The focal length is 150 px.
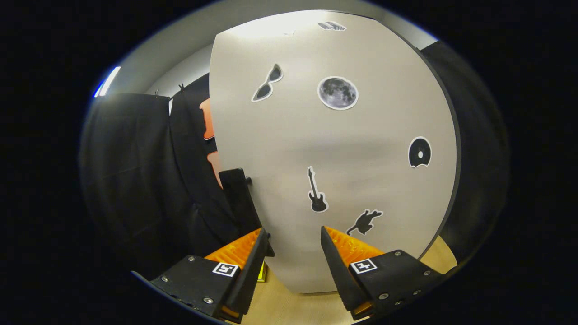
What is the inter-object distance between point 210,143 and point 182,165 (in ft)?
0.927

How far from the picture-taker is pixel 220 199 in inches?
28.87

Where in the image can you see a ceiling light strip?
(107,81)

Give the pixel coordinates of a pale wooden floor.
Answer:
[289, 309]

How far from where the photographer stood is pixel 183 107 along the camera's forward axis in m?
0.674

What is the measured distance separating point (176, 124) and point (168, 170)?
34.4 centimetres

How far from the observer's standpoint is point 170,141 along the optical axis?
674 millimetres

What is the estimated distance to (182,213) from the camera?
683 mm

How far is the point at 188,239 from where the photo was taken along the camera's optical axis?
0.666m

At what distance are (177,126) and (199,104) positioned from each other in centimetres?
22.8

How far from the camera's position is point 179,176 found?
2.325ft

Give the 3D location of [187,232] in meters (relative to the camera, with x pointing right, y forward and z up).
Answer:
(-0.678, 0.675, -0.471)

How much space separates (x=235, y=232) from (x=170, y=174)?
0.569m

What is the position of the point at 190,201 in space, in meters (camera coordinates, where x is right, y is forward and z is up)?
(-0.644, 0.742, -0.238)

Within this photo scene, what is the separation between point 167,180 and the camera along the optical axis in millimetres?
637

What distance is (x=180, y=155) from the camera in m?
0.717
